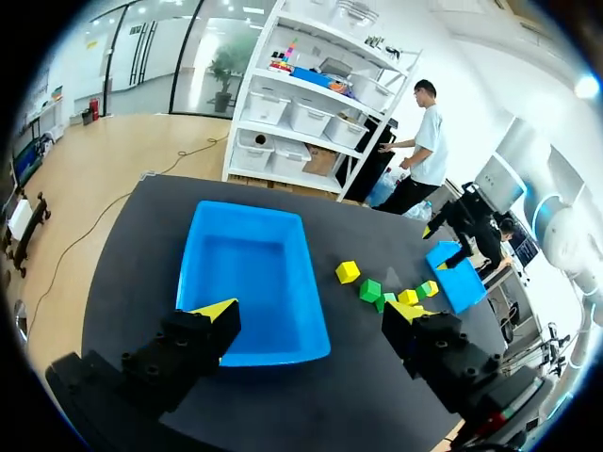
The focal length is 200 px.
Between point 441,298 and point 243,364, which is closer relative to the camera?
point 243,364

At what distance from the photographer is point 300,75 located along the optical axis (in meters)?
1.076

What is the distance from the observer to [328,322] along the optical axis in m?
0.296

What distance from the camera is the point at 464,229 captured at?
0.985ft

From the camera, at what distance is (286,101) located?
1.174 metres

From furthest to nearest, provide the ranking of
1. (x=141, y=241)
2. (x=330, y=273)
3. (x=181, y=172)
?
(x=181, y=172) → (x=330, y=273) → (x=141, y=241)

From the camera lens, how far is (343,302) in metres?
0.334

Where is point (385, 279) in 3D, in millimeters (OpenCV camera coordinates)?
(170, 111, 418)

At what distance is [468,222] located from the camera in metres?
0.292

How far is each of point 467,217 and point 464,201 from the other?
0.038 metres

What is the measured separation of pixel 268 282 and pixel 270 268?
0.027m

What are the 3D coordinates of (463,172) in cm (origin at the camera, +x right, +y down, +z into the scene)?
(254.3, -96.1, 249.6)

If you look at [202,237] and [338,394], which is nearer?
[338,394]

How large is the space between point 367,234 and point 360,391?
1.240ft

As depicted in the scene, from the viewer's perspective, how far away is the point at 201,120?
2235 mm

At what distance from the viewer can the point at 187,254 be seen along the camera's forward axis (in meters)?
0.204

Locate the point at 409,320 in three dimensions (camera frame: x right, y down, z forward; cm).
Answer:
(4.6, 4.3, 7.8)

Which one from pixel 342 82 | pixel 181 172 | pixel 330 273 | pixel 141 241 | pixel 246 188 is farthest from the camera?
pixel 181 172

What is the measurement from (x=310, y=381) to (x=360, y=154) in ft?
5.508

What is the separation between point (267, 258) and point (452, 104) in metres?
3.322

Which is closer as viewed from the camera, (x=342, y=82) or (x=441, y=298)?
(x=441, y=298)

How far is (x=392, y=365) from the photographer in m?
0.270

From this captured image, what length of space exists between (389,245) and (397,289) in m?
0.143
